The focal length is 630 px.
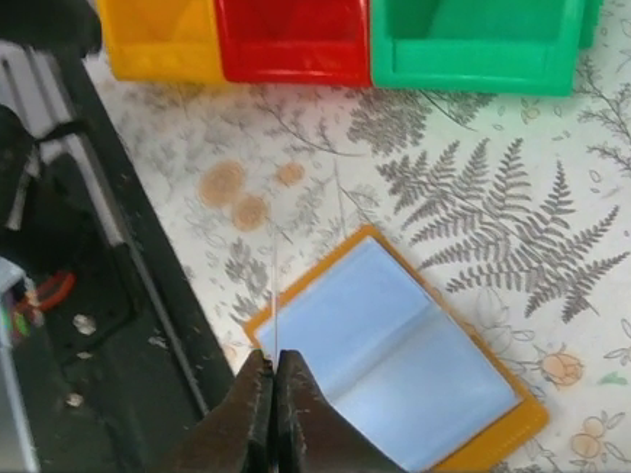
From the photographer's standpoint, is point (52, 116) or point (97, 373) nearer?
point (97, 373)

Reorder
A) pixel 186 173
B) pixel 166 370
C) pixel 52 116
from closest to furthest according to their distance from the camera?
1. pixel 166 370
2. pixel 186 173
3. pixel 52 116

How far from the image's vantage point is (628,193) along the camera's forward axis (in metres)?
0.35

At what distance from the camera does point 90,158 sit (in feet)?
1.77

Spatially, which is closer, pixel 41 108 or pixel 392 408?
pixel 392 408

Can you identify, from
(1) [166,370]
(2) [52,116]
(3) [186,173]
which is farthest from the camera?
(2) [52,116]

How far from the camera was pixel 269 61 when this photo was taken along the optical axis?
448 mm

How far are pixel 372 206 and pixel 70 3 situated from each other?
24.1 cm

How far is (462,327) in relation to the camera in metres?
0.35

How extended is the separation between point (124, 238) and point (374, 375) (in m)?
0.24

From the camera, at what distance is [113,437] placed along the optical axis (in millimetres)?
392

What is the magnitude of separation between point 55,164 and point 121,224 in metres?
0.11

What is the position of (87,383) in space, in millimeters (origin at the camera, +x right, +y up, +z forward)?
(-158, -102, 420)

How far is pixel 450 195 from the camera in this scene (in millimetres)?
388

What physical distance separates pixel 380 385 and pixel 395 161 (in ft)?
0.50

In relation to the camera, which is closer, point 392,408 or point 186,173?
point 392,408

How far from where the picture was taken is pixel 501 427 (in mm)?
305

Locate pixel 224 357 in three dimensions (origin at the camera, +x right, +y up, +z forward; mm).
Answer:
(-59, -78, 396)

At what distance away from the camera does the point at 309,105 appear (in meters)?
0.47

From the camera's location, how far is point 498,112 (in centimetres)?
40.4

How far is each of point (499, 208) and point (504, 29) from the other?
5.25 inches

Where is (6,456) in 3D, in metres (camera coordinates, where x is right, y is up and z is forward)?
(-0.217, -0.154, 0.417)

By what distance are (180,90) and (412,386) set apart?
1.093ft
